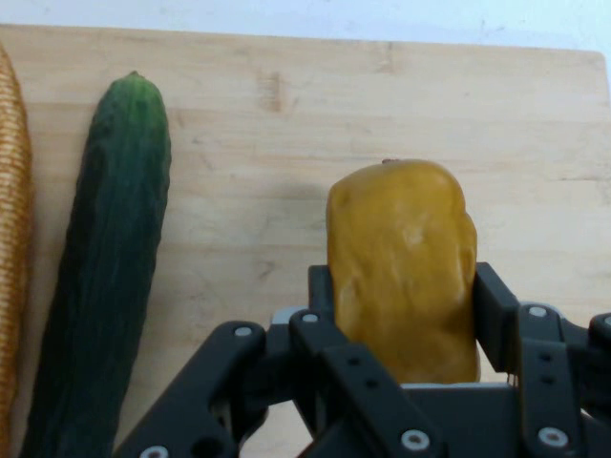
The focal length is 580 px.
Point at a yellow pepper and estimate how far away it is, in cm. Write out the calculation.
Position in the image: (403, 258)
Edges: (330, 273), (474, 270)
Size in the image = √((474 - 330)² + (273 - 270)²) = 144 px
Actual size ≈ 4.5 cm
Depth = focal length × actual size / size in the image = 580 × 4.5 / 144 = 18.1 cm
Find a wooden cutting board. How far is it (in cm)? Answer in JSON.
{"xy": [285, 123], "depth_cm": 30.9}
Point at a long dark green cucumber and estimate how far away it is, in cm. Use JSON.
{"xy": [106, 277], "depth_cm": 25.0}
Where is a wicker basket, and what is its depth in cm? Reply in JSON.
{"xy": [9, 239], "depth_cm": 20.8}
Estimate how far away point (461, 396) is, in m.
0.116
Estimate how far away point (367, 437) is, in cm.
9.8
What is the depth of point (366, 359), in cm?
11.7
